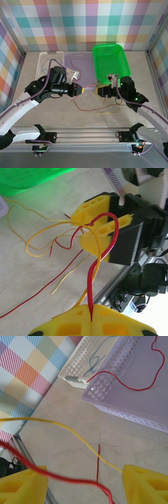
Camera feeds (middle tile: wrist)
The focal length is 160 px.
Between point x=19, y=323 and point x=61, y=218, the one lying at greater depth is point x=61, y=218.
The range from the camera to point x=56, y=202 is 471 mm.
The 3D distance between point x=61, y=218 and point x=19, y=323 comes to 290 mm.
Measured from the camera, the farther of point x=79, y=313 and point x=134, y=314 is point x=134, y=314.
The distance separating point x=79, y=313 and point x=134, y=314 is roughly 503 mm.
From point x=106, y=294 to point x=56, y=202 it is 313 mm.
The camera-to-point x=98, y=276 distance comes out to 480 mm.
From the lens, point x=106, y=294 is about 476 mm away.
